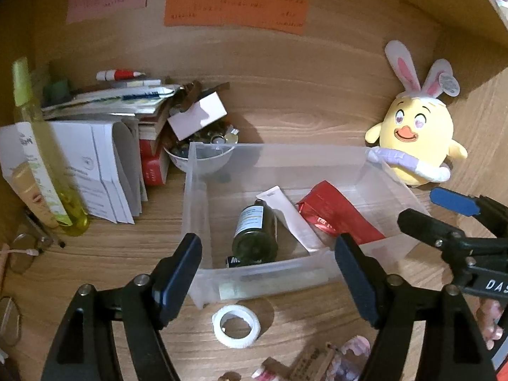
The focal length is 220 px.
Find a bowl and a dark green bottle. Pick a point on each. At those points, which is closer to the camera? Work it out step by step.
Bowl: pixel (202, 156), depth ~ 25.3 cm
Dark green bottle: pixel (255, 231), depth ~ 18.1 cm
Depths: 18.1 < 25.3
Closer to the camera: dark green bottle
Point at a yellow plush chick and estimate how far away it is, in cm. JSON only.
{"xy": [417, 139], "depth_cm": 30.1}
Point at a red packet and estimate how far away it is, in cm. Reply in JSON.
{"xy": [336, 213], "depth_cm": 26.1}
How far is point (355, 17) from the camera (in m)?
0.269
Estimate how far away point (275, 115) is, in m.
0.365
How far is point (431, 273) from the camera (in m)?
0.217
